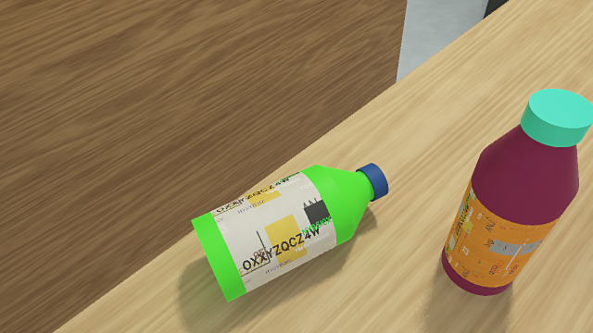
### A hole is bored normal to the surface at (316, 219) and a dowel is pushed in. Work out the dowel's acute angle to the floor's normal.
44 degrees

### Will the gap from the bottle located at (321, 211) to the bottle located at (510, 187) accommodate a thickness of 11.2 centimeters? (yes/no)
No

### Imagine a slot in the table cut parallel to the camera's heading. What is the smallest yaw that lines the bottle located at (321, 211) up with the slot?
66 degrees

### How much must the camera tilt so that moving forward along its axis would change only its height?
42 degrees

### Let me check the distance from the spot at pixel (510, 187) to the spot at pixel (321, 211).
12.4 centimeters

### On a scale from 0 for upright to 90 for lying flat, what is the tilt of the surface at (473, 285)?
1 degree

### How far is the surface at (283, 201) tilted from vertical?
85 degrees

